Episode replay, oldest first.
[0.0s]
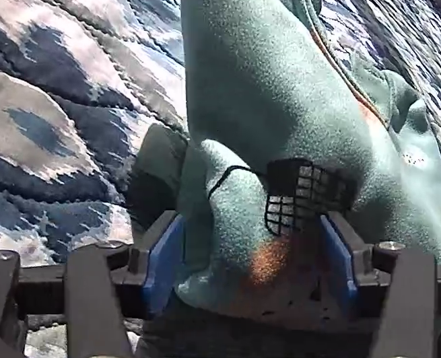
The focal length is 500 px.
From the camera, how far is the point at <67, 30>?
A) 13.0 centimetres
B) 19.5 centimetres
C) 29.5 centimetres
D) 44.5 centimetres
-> B)
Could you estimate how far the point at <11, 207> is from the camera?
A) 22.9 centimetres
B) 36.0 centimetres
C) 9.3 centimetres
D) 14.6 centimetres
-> D)
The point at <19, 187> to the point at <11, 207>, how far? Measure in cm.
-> 0.8 centimetres
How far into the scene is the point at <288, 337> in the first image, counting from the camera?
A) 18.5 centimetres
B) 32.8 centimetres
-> A)
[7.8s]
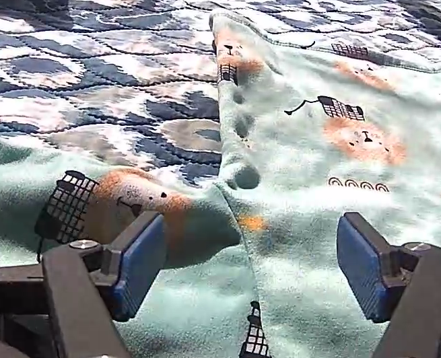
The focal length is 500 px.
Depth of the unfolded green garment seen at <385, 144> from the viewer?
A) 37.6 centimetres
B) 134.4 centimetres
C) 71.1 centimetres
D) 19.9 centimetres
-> A)
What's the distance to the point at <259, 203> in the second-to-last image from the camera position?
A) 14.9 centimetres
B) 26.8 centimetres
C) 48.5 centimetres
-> A)
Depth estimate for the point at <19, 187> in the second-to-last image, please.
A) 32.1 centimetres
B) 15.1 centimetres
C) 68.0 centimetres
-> B)
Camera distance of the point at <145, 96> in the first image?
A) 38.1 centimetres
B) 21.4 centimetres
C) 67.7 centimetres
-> B)
